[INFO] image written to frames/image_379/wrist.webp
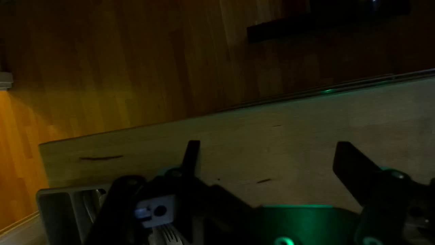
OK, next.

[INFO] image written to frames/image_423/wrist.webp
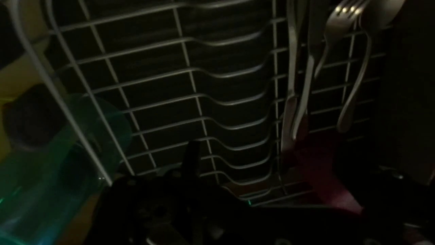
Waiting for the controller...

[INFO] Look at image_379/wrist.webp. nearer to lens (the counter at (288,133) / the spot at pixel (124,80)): counter at (288,133)
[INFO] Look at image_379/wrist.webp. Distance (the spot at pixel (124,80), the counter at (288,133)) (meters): 0.91
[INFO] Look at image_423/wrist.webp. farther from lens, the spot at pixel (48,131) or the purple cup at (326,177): purple cup at (326,177)
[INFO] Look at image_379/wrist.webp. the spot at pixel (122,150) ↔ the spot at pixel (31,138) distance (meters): 1.16
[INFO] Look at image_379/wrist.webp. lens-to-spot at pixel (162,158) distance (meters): 0.38
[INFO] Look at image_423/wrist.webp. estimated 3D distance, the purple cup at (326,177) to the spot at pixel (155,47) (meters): 0.25
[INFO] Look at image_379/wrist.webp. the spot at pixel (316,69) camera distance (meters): 0.88
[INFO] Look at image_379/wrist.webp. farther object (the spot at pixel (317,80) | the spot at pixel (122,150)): spot at pixel (317,80)
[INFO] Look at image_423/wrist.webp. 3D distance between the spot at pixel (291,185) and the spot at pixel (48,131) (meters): 0.30
